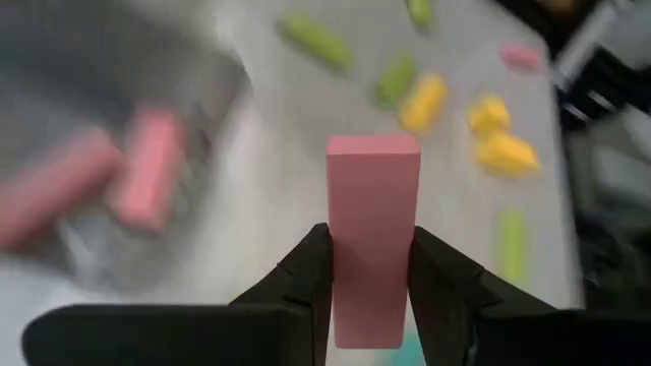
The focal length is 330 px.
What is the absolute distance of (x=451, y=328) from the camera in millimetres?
68

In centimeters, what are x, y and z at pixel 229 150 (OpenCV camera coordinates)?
(-7.9, -2.9, 26.4)

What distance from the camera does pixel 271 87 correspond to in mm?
304

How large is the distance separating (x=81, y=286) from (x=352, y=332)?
0.17 meters

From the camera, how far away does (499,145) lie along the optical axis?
36.3 centimetres

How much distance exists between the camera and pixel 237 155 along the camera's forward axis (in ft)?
0.87

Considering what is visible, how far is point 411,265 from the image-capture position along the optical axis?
3.61 inches

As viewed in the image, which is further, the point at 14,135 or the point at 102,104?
the point at 102,104

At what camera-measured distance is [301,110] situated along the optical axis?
30.8 centimetres

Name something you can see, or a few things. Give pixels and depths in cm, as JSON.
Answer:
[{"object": "pink bar", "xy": [371, 229], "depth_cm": 9.1}]

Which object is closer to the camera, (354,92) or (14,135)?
(14,135)

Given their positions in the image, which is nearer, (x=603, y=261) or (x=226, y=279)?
(x=226, y=279)

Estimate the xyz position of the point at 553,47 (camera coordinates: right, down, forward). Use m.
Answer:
(0.409, -0.253, 0.591)

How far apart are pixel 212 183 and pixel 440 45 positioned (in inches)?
14.27

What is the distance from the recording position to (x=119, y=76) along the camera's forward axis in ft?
0.77

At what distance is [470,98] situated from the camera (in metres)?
0.42

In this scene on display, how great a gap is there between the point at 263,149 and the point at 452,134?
0.22 m

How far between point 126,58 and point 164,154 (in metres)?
0.07
